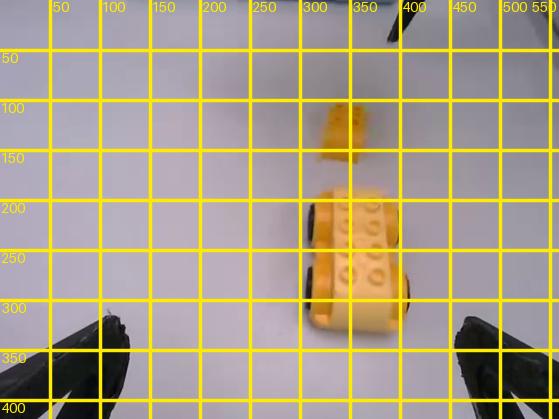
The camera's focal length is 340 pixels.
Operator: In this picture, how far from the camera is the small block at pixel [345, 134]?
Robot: 0.277 m.
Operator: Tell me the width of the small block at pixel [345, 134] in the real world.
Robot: 0.033 m.
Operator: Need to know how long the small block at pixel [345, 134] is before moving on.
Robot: 0.050 m.
